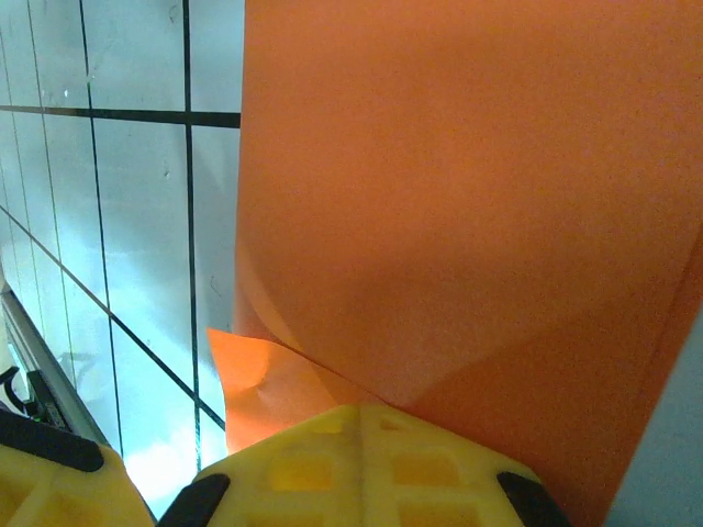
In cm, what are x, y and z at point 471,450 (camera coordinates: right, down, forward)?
(1.9, 2.9, 6.9)

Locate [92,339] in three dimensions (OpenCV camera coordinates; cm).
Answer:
(-15.8, 4.4, 26.4)

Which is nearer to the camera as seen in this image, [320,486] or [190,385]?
[320,486]

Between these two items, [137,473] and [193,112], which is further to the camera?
[137,473]

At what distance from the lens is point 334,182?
9.2 cm

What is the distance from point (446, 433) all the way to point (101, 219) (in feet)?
0.667

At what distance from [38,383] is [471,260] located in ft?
1.599

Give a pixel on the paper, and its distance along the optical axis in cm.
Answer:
(461, 220), 7.2 cm

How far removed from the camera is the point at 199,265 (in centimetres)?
14.3

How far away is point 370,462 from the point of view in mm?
66

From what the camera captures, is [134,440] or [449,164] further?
[134,440]

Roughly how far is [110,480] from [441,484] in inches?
2.38

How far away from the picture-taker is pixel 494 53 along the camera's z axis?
6.4cm

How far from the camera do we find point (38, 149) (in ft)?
0.945

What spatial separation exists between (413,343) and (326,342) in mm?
25

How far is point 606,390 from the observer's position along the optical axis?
0.196 ft

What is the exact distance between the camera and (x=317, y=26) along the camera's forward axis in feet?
0.290

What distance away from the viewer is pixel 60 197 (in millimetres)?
267
